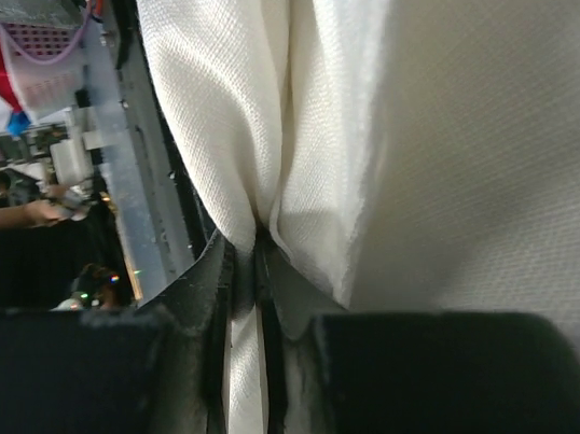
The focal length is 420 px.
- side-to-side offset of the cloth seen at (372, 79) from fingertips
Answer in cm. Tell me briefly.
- It comes to 2.5 centimeters right.
